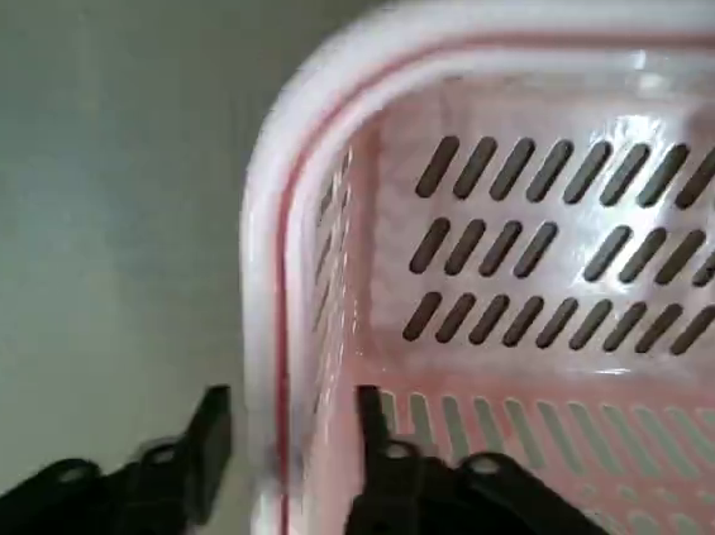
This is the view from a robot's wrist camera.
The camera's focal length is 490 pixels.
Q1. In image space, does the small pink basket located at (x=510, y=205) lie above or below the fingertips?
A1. Above.

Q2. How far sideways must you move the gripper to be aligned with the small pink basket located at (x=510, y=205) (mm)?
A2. Right by 102 mm.

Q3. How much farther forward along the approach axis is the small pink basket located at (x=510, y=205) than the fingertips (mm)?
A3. Around 96 mm.

